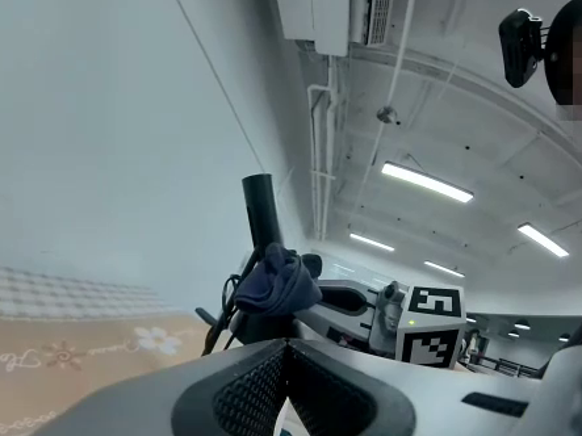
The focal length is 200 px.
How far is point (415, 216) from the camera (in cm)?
417.9
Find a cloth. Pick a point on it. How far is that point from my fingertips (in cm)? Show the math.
Where the fingertips would meet: at (298, 331), depth ≈ 11.0 cm
Cloth: at (279, 286), depth ≈ 21.3 cm
Forward = object depth − fingertip depth = 21.3 − 11.0 = 10.3 cm
Right of the fingertips ≈ -1.5 cm
Down from the fingertips ≈ -0.3 cm
Total distance = √(forward² + right² + down²) = √(10.3² + (-1.5)² + (-0.3)²) = 10.4 cm
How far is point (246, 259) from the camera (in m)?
2.550
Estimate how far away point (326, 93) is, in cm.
173.9
